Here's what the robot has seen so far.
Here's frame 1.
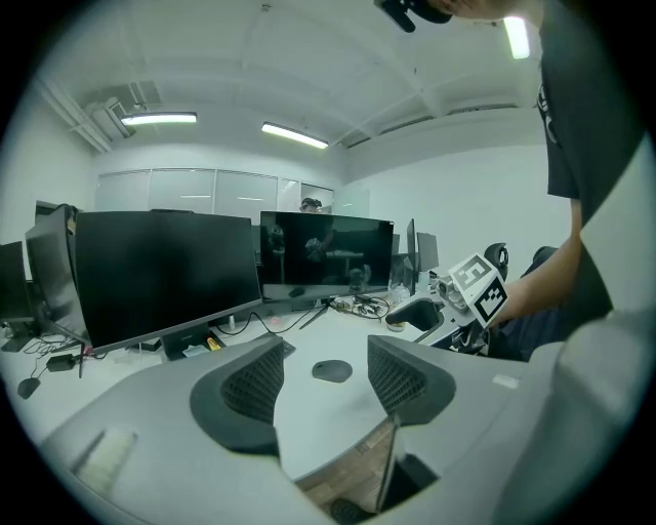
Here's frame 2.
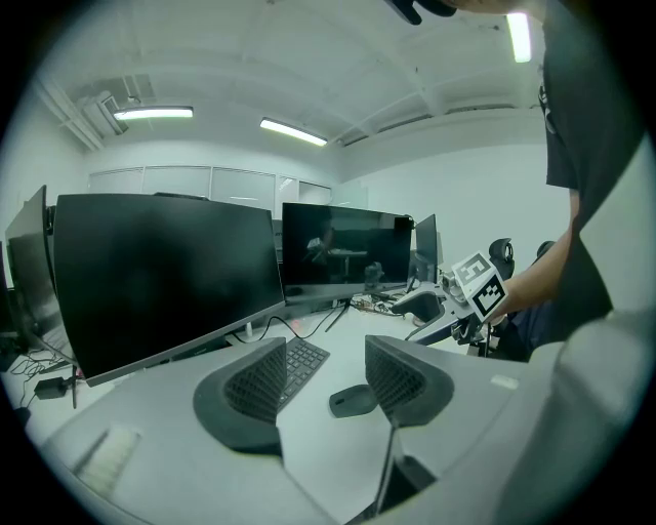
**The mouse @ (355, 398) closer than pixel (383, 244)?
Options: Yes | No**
Yes

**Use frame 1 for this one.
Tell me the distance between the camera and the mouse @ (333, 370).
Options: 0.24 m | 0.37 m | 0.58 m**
0.37 m

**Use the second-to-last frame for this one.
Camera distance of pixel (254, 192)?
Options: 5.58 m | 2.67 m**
2.67 m

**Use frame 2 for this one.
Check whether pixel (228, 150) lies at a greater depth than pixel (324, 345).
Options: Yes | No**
Yes

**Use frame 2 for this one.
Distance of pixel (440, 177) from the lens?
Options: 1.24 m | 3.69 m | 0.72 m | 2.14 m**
2.14 m

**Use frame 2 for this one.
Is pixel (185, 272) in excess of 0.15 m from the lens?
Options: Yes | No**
Yes

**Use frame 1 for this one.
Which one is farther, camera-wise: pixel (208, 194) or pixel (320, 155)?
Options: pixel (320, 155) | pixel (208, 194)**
pixel (320, 155)

